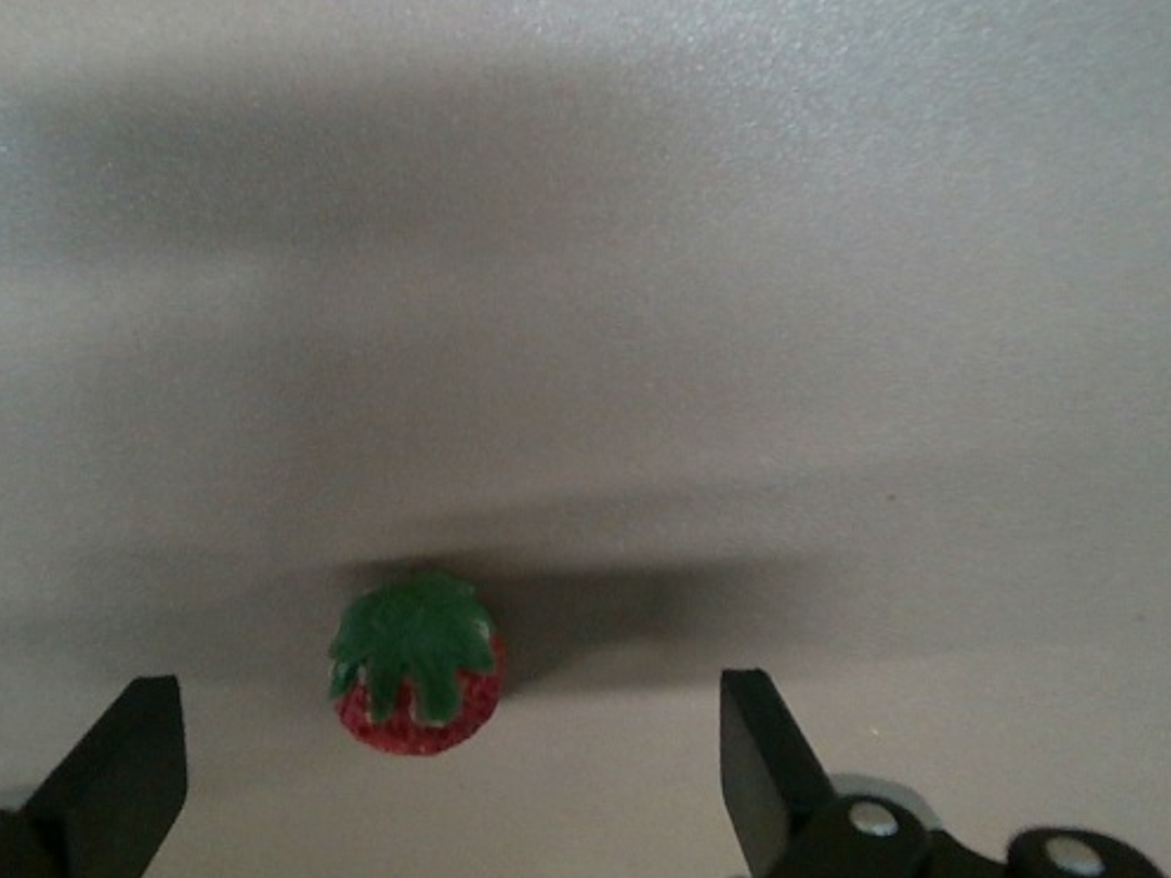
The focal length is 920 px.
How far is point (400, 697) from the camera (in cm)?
15.7
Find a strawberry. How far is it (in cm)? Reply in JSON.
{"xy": [416, 676], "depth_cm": 15.8}
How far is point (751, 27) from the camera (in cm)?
14.4
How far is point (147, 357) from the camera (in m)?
0.164
